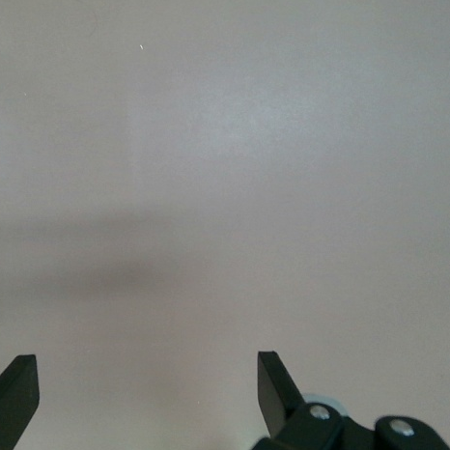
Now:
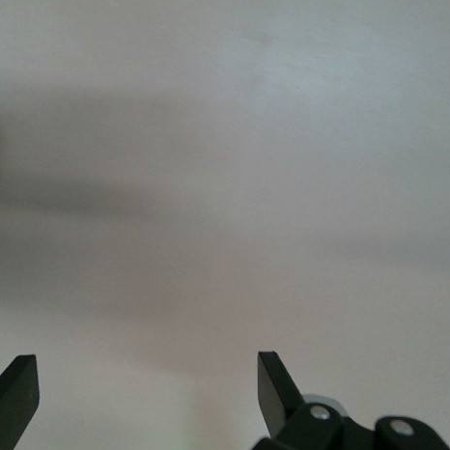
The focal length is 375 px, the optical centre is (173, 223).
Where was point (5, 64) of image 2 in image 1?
out of view
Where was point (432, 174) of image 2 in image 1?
[258, 152]
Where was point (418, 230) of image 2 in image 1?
[266, 193]
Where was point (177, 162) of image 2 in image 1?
[86, 183]
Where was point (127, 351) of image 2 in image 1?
[87, 337]
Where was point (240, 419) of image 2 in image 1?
[190, 381]
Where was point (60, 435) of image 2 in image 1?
[51, 429]
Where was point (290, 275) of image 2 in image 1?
[188, 247]
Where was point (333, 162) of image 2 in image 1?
[190, 159]
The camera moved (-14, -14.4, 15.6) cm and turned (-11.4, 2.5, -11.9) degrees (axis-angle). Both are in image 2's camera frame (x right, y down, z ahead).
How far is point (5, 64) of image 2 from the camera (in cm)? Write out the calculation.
Match in image 1: out of view, so can't triangulate
Depth by eye ~ 38.8 cm
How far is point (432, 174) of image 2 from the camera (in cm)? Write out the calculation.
Match in image 1: (258, 152)
Lens distortion: small
With the camera's turn undone = (258, 152) rotated by (11.4, -2.5, 11.9) degrees = (266, 91)
Shift in x = 266 - 432 = -166 px
Pixels from centre = 266 - 173 = 93 px
Depth = (focal length * move right - pixels from centre * move ahead) / shift = (375 * (-14) - 93 * 15.6) / (-166) = (-5250 - 1450.8) / (-166) = -6700.8 / (-166) = 40.4 cm
